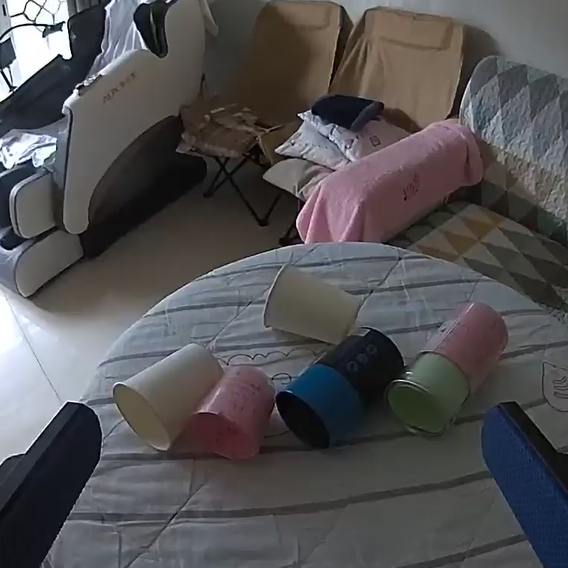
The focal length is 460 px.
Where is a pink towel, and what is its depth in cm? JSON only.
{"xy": [379, 193], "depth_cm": 107.8}
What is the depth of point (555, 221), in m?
1.207
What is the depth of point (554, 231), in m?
1.220
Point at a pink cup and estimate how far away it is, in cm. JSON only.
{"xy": [229, 423], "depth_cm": 35.0}
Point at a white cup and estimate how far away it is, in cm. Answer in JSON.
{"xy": [158, 396], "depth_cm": 36.5}
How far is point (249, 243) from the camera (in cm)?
189.6
